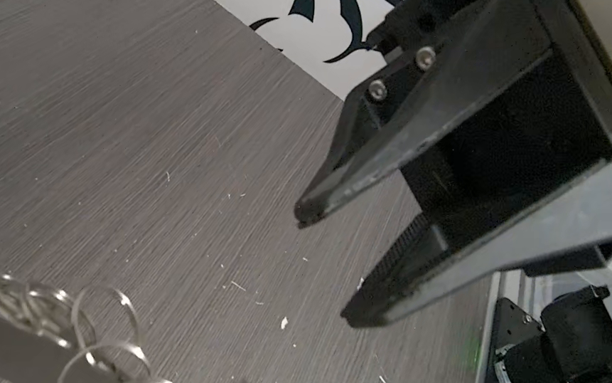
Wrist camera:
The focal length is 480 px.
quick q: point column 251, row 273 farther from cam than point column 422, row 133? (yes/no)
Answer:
yes
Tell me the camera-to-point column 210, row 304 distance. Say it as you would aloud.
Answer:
eighteen inches
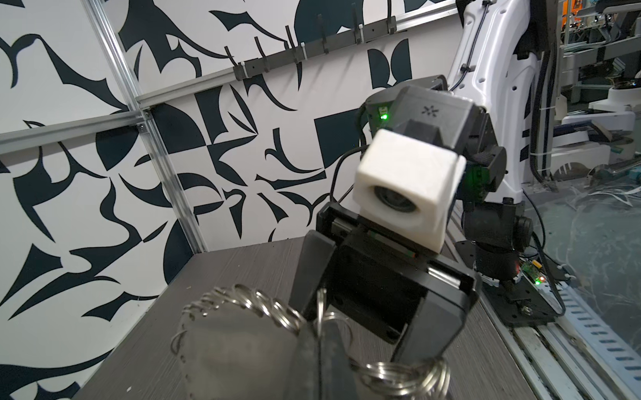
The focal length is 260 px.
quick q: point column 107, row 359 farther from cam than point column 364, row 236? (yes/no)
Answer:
yes
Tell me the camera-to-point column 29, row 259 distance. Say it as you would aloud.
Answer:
eighteen inches
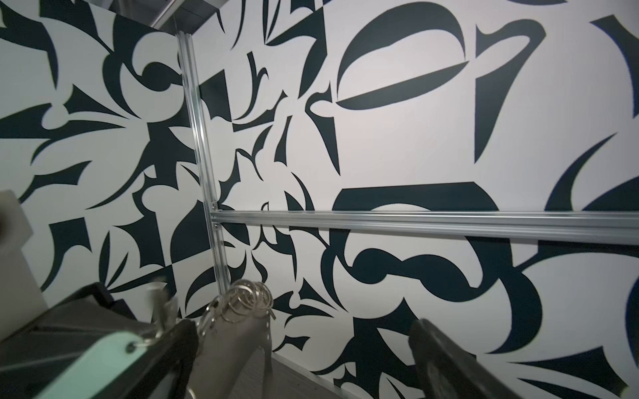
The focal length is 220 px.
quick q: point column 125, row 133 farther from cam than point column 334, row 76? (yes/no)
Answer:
yes
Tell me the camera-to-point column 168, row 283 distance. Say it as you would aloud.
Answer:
twenty-six inches
